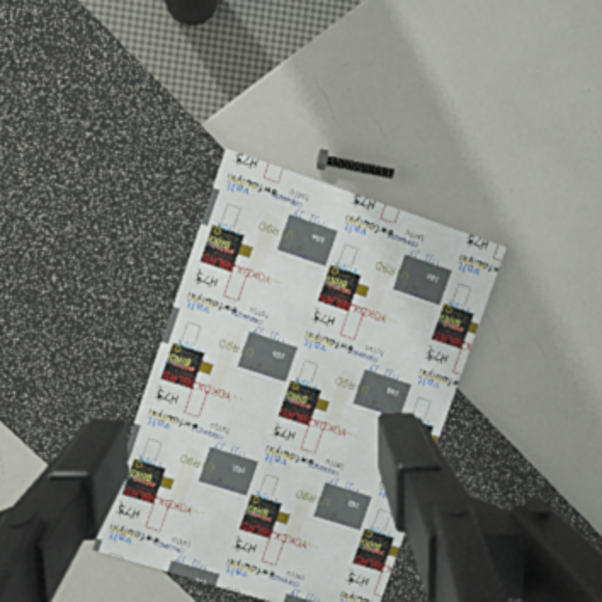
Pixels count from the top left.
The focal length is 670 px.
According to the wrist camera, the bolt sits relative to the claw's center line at 65 mm up.
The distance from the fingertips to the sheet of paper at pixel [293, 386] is 306 mm.
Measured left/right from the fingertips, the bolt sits 54 mm to the right.
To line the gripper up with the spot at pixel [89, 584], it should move 133 mm to the left and 229 mm down.
